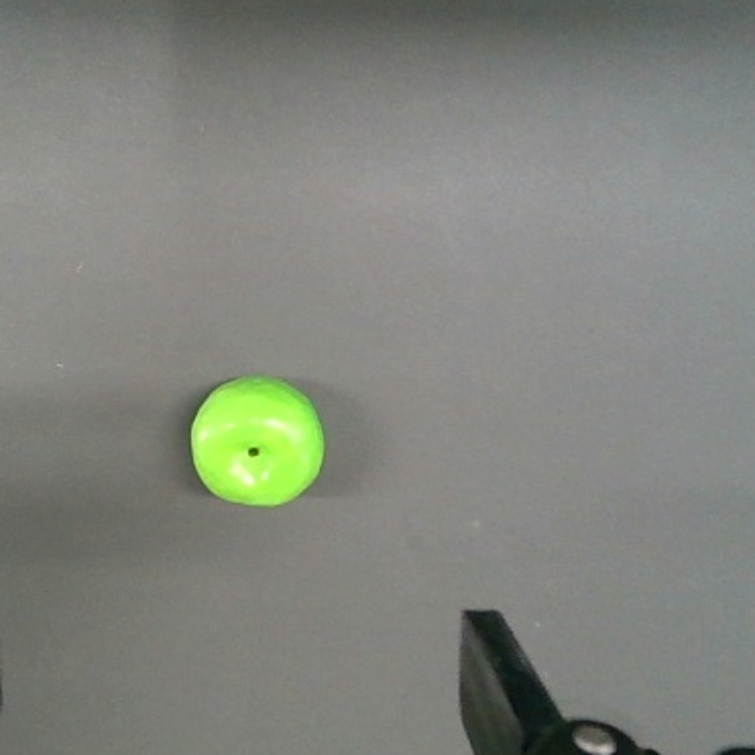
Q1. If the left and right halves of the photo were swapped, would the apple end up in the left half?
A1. no

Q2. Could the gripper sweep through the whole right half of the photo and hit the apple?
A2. no

